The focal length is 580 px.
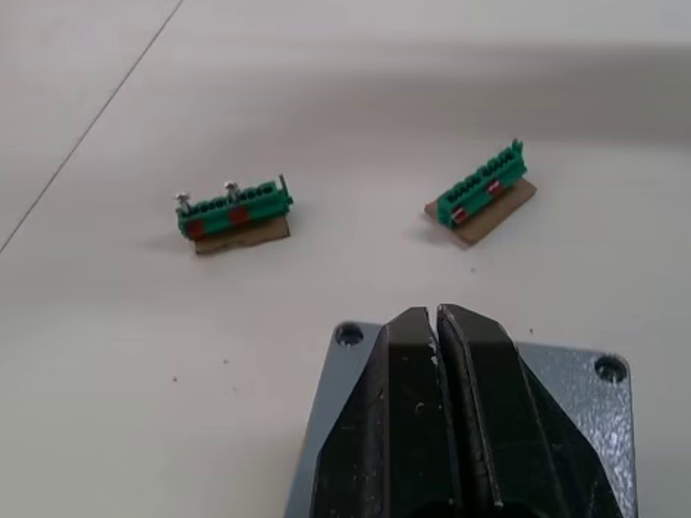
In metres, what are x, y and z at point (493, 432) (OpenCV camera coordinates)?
(0.016, 0.019, 0.062)

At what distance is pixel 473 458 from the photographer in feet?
0.201

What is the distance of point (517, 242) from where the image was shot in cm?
24.7

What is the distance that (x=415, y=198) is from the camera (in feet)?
0.890

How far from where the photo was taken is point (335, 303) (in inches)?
9.44

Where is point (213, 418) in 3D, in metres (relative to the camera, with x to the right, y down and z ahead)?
(-0.048, 0.058, 0.211)

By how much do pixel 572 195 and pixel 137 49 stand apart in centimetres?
29.4

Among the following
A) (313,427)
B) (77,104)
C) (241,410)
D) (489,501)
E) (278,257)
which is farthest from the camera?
(77,104)

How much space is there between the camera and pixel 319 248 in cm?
26.0

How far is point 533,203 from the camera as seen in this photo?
0.260 m

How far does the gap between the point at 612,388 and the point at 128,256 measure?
21.9 centimetres

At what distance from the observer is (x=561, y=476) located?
0.058 m

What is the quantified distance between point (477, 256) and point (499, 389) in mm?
183

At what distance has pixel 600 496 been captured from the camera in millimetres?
57

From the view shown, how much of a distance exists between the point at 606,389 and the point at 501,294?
10.3cm

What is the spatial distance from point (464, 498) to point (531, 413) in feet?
0.041

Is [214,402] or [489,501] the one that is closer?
[489,501]

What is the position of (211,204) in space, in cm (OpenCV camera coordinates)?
(-5.7, -2.3, 25.2)

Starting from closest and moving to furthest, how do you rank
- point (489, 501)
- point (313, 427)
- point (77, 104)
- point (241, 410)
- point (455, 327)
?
point (489, 501) → point (455, 327) → point (313, 427) → point (241, 410) → point (77, 104)

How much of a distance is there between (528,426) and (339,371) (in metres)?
0.091

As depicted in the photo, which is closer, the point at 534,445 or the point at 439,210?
the point at 534,445

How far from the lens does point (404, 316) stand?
0.087 metres

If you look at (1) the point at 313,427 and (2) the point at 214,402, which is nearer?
(1) the point at 313,427
